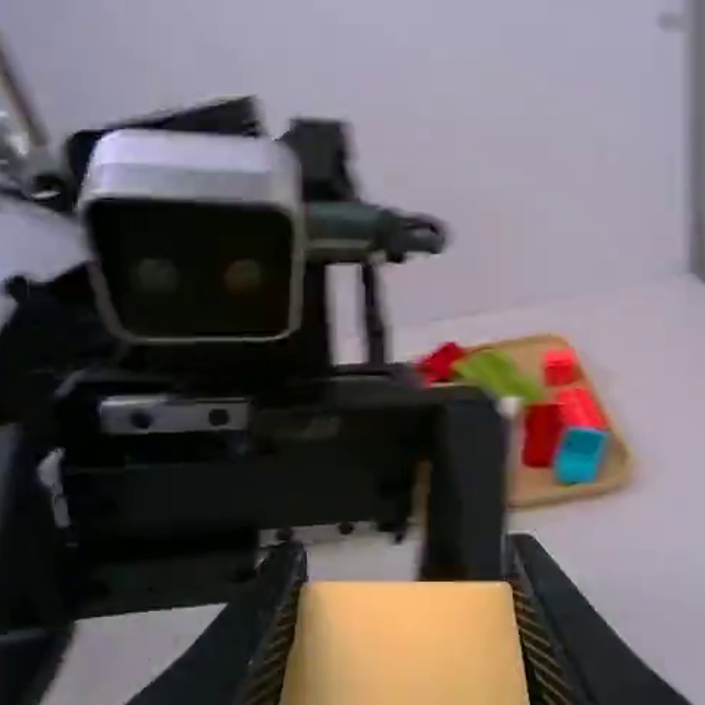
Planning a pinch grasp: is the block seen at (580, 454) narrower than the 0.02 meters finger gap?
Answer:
no
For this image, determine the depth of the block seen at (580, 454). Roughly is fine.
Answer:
Depth: 19 inches.
